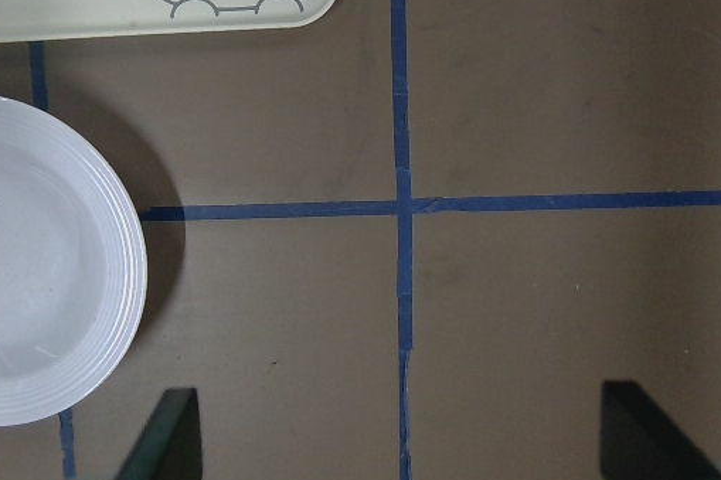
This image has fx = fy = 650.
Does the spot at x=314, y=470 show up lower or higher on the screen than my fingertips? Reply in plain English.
The spot at x=314, y=470 is lower in the image.
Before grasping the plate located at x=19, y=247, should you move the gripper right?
No.
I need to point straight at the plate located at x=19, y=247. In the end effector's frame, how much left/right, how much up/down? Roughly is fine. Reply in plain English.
Shift 24 cm to the left and 3 cm down.
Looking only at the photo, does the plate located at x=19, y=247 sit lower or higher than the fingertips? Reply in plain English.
In the photo, the plate located at x=19, y=247 appears higher than the fingertips.
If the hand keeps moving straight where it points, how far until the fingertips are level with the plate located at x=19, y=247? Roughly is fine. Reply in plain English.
29 cm ahead.
